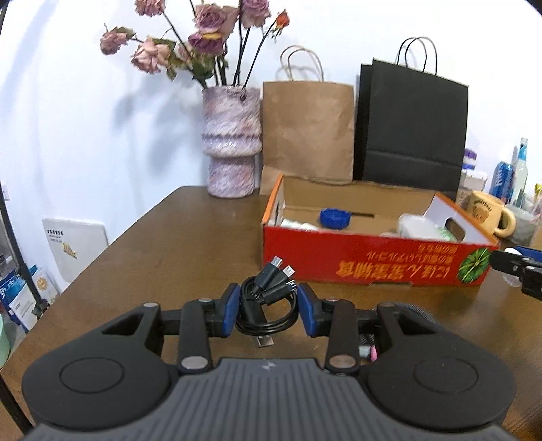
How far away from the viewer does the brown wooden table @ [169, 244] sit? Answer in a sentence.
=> The depth of the brown wooden table @ [169, 244] is 36.8 centimetres.
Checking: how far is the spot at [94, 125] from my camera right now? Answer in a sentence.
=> In camera coordinates, the spot at [94, 125] has a depth of 60.9 centimetres.
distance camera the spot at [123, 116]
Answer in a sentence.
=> The spot at [123, 116] appears at a camera distance of 59.6 centimetres.
